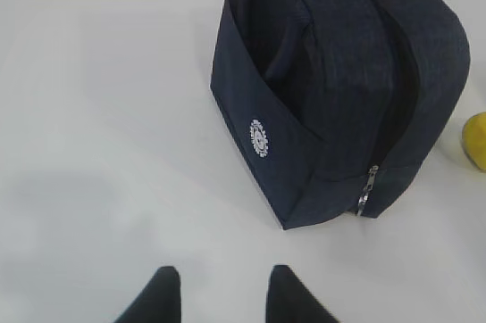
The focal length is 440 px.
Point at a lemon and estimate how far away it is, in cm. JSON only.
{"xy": [483, 142], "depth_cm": 40.8}
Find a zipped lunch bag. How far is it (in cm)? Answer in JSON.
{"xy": [331, 89], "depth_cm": 25.9}
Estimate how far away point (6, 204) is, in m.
0.368
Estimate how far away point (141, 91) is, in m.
0.470
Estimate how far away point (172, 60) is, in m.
0.506
